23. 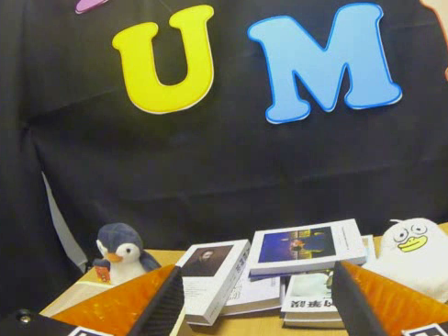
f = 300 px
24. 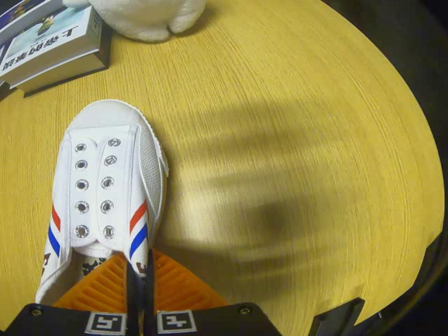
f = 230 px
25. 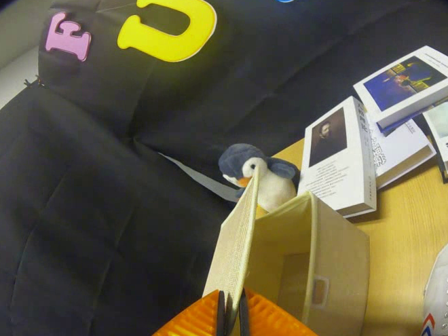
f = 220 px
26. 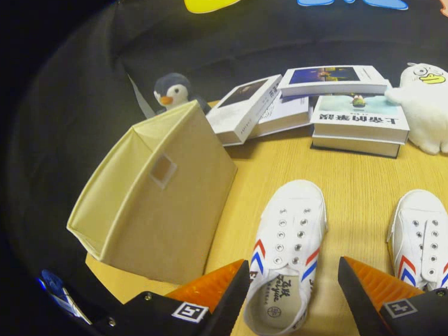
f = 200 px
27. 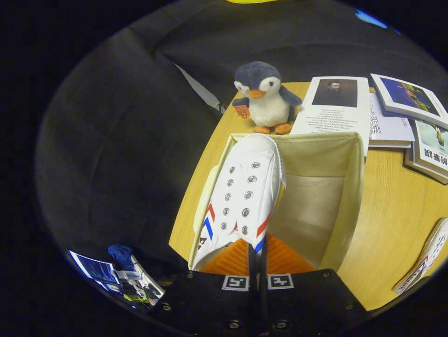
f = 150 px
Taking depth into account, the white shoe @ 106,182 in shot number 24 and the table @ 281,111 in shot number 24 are 7.1 inches apart.
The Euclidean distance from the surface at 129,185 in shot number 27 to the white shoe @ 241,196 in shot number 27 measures 32.2 inches.
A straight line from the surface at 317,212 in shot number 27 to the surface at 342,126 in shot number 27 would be 8.4 inches long.
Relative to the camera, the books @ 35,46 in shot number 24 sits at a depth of 7.4 inches.
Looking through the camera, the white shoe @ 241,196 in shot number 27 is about 5.5 inches away.
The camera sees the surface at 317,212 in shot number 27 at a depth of 10.3 inches.
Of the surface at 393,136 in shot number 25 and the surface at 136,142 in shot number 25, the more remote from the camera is the surface at 136,142 in shot number 25.
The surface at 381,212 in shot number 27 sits 6.7 inches from the camera.
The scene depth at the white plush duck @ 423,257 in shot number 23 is 15.6 inches.
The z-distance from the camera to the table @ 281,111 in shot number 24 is 8.9 inches.
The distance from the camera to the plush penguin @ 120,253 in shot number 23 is 24.0 inches.
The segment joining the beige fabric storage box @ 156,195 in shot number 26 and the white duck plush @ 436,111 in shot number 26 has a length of 17.2 inches.
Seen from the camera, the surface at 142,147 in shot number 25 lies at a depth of 43.6 inches.
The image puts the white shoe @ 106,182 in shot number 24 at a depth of 5.2 inches.
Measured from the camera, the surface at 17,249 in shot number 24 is 7.5 inches away.
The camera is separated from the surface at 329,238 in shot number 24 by 7.5 inches.
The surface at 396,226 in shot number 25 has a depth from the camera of 10.6 inches.
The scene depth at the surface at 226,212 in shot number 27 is 5.6 inches.
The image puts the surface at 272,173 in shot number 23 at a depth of 33.3 inches.
